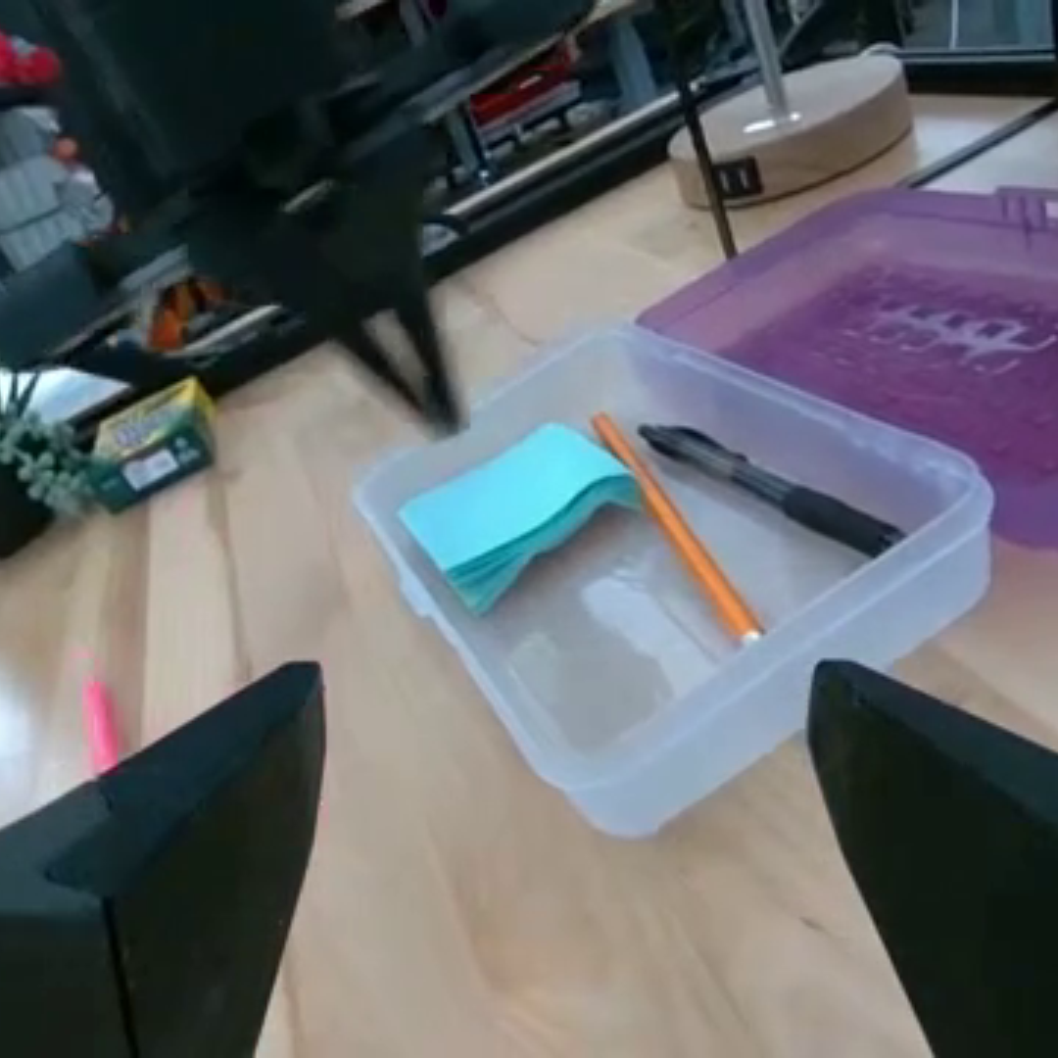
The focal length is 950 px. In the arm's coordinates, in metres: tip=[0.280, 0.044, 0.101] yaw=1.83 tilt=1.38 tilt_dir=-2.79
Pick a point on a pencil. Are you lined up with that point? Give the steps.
Pencil: pixel (736, 615)
Spot straight below the gripper: below the picture
Error right in the picture ≈ 0.019 m
Error up in the picture ≈ 0.135 m
Picture right, in the arm's axes = (cos(yaw), sin(yaw)) = (cos(1.83), sin(1.83)) = (-0.256, 0.967)
Picture up, in the arm's axes = (-sin(yaw), cos(yaw)) = (-0.967, -0.256)
Move = error right × picture right + error up × picture up = 0.019 × (-0.256, 0.967) + 0.135 × (-0.967, -0.256) = (-0.135, -0.016) m
New position = tip + move = (0.280, 0.044) + (-0.135, -0.016) = (0.145, 0.028) m
Length of the move = √((-0.135)² + (-0.016)²) = 0.136 m
Lined up (within 0.02 m)? 0.136 ≥ 0.02, so no
